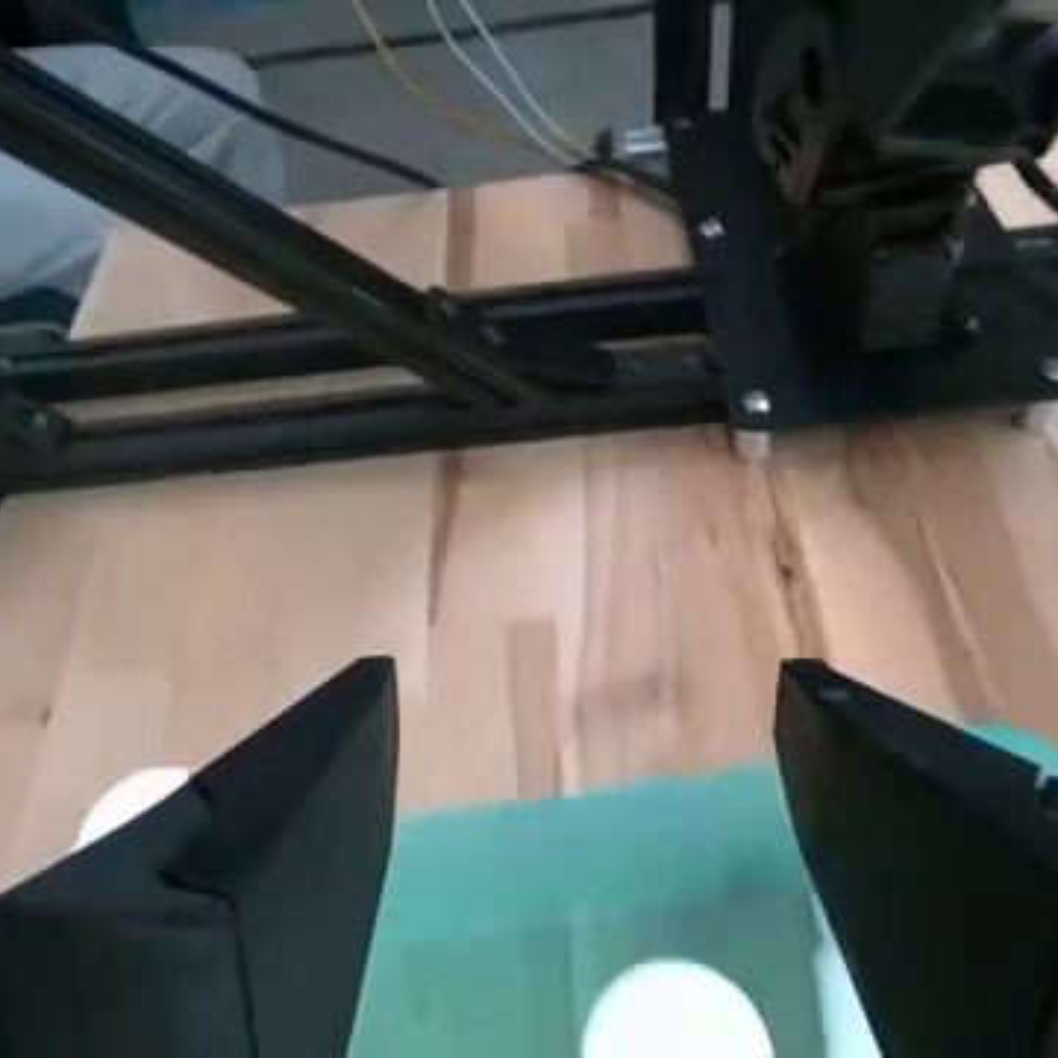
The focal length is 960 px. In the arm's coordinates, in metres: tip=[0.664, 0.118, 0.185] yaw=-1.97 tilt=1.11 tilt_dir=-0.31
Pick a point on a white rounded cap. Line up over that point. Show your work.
White rounded cap: pixel (674, 1012)
Spot straight below the gripper: (659, 983)
Gap right in the image ≈ 0.002 m
Gap up in the image ≈ -0.006 m
Image right, in the arm's axes = (cos(yaw), sin(yaw)) = (cos(-1.97), sin(-1.97)) = (-0.389, -0.921)
Image up, in the arm's axes = (-sin(yaw), cos(yaw)) = (0.921, -0.389)
Move = gap right × image right + gap up × image up = 0.002 × (-0.389, -0.921) + (-0.006) × (0.921, -0.389) = (-0.006, 0.000) m
Goal = tip + move = (0.664, 0.118) + (-0.006, 0.000) = (0.658, 0.118) m
Distance to move = √((-0.006)² + 0.000²) = 0.006 m
Lined up before the move (within 0.02 m)? 0.006 < 0.02, so yes
